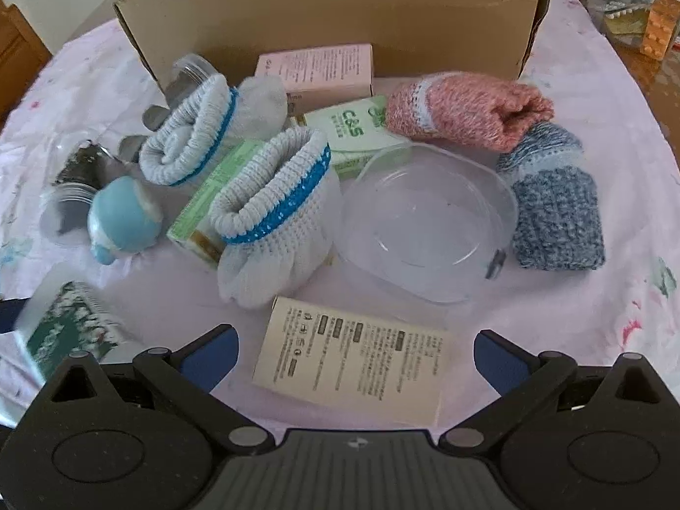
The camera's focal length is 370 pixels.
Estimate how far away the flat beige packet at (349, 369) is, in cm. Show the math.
Physical size: about 4.0 cm
Edge pixels: (342, 409), (361, 314)
Apparent size = sqrt((361 - 342)^2 + (409 - 314)^2) = 97 px
Depth = focal length * physical size / apparent size = 370 * 4.0 / 97 = 15.3 cm
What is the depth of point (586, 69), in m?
0.247
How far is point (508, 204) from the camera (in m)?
0.153
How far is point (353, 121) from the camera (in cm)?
20.7
